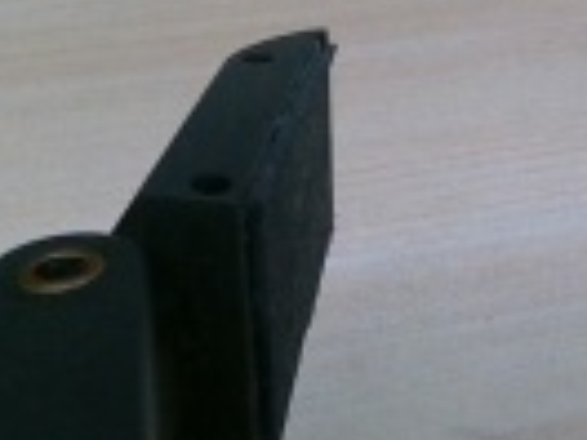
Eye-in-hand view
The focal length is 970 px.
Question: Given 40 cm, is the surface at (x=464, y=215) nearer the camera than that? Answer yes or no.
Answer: yes

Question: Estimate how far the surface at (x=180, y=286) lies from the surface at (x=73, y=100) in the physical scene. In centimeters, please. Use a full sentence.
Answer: The surface at (x=180, y=286) lies at a distance from the surface at (x=73, y=100) of about 11.4 cm.

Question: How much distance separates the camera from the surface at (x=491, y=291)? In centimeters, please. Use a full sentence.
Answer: In camera coordinates, the surface at (x=491, y=291) has a depth of 16.7 cm.

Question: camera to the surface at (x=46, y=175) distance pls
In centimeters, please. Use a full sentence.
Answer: The surface at (x=46, y=175) is at a depth of 18.0 cm.

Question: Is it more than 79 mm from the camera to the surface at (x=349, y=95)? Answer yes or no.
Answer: yes

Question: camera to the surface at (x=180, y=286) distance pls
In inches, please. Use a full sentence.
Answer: From where the picture was taken, the surface at (x=180, y=286) is about 3.2 in away.

